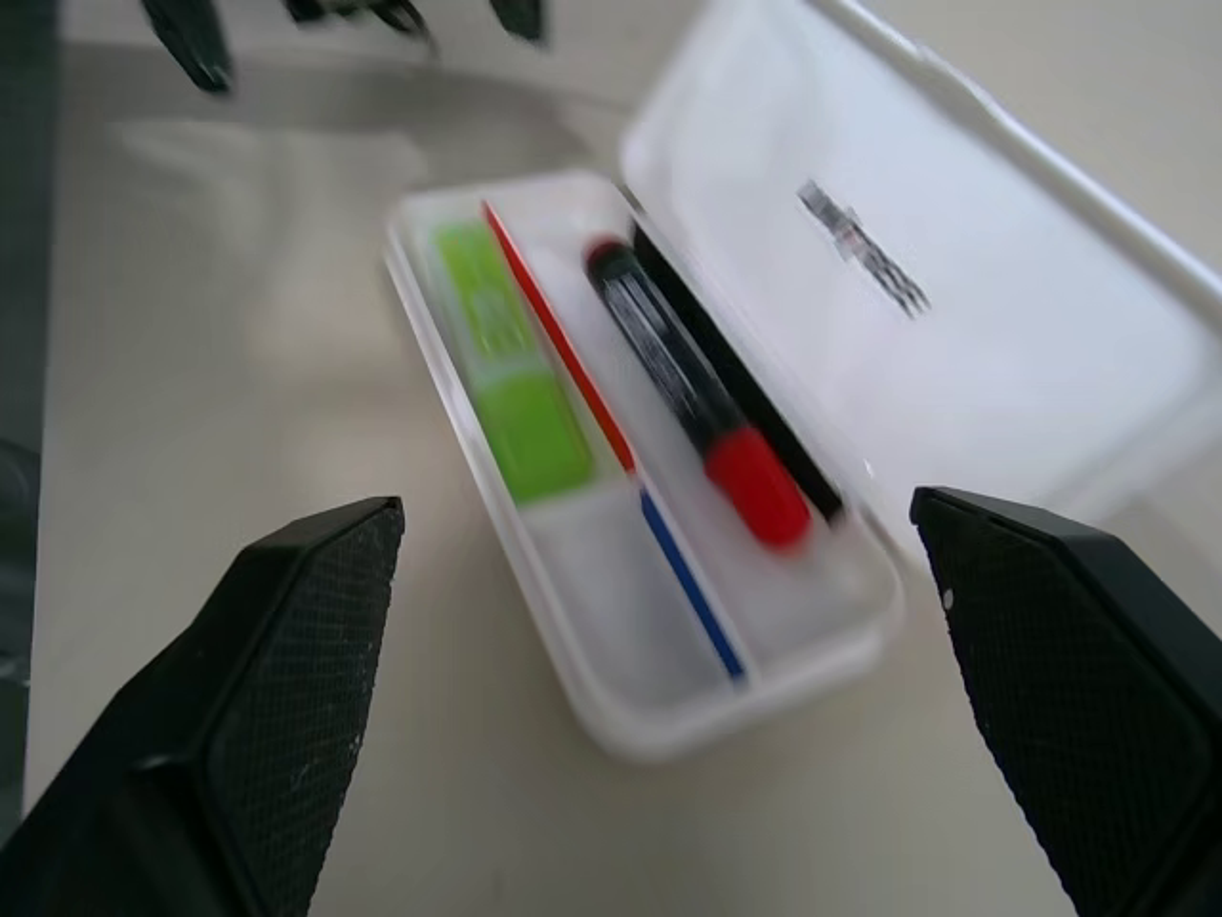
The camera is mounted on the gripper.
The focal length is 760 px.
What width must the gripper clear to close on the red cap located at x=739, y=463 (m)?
0.017

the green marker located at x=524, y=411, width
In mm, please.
25

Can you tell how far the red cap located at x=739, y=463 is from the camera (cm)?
21.0

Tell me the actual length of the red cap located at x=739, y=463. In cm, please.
3.5

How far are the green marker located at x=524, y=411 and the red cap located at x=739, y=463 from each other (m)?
0.062

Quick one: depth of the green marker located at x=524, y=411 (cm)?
21.5

